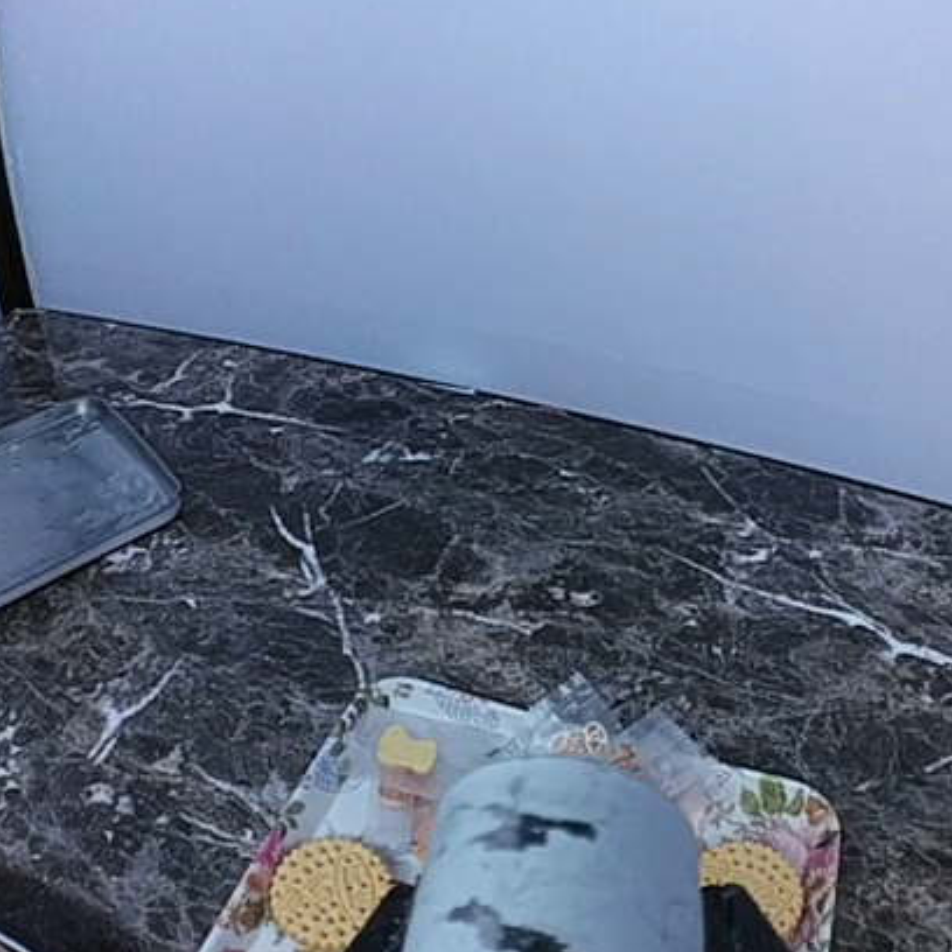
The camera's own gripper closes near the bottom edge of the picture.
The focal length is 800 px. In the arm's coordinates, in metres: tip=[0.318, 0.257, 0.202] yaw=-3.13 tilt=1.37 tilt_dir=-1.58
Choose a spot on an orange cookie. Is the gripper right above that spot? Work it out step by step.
Orange cookie: pixel (330, 887)
Going straight down, the gripper lands at: (567, 919)
Error right in the picture ≈ -0.072 m
Error up in the picture ≈ 0.084 m
Picture right, in the arm's axes = (cos(yaw), sin(yaw)) = (cos(-3.13), sin(-3.13)) = (-1.000, -0.012)
Picture up, in the arm's axes = (-sin(yaw), cos(yaw)) = (0.012, -1.000)
Move = error right × picture right + error up × picture up = -0.072 × (-1.000, -0.012) + 0.084 × (0.012, -1.000) = (0.073, -0.083) m
Goal = tip + move = (0.318, 0.257) + (0.073, -0.083) = (0.391, 0.174) m
Distance to move = √(0.073² + (-0.083)²) = 0.111 m
Lined up (within 0.02 m)? 0.111 ≥ 0.02, so no
